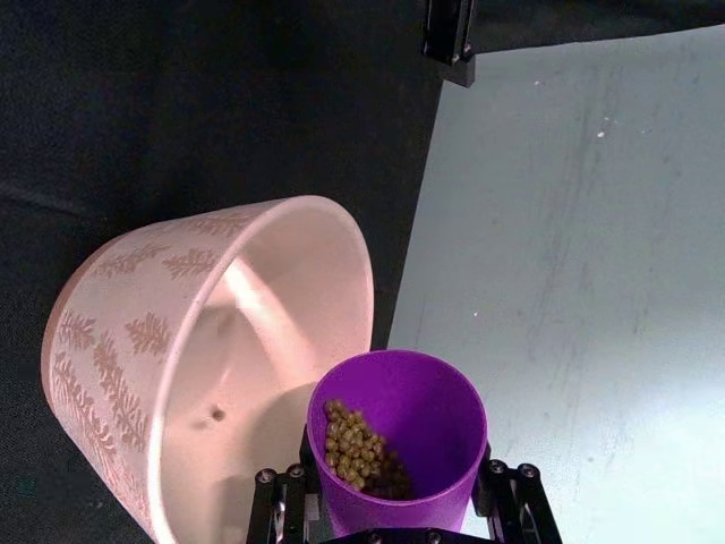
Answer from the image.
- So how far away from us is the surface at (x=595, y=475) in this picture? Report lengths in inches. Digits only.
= 25.6
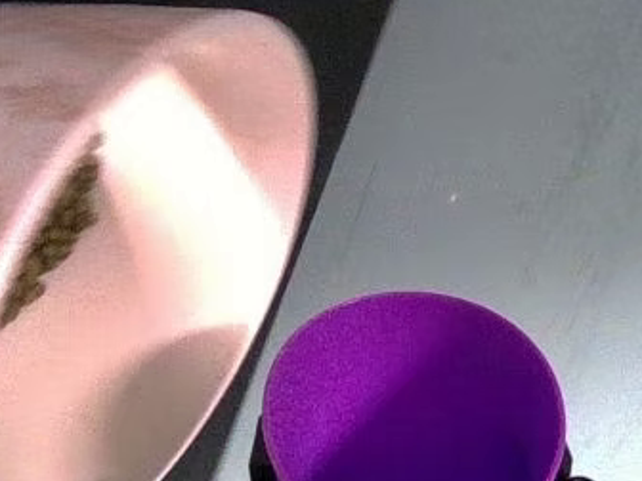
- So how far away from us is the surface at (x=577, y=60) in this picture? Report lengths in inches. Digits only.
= 28.9
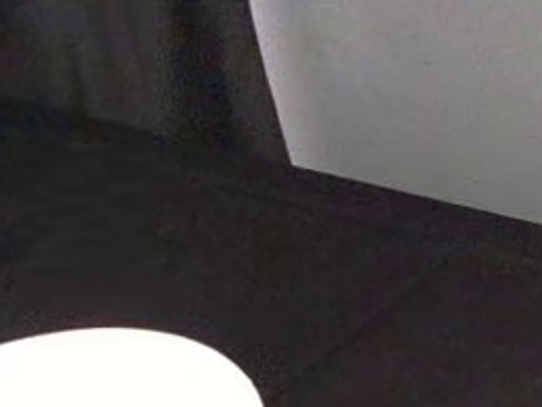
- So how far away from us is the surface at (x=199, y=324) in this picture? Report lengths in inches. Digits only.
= 16.8
